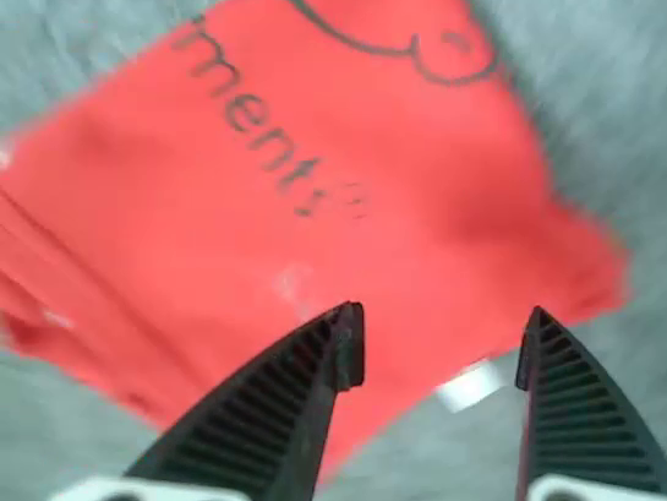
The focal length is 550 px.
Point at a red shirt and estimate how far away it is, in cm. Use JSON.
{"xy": [306, 120], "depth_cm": 19.7}
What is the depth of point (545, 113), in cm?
19.8
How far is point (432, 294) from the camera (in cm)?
21.1
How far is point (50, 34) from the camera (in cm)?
19.2
